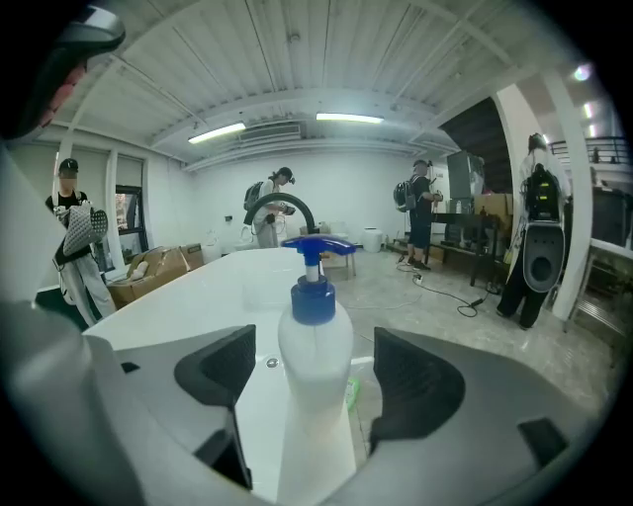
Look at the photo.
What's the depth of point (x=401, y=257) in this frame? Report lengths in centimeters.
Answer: 244.0 cm
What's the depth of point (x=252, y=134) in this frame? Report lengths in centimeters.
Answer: 232.8 cm
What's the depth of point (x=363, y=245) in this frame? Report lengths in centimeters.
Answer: 344.2 cm
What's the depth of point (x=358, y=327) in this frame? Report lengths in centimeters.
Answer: 98.8 cm
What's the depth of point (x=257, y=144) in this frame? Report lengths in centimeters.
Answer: 263.6 cm
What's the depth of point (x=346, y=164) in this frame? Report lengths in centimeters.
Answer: 317.4 cm
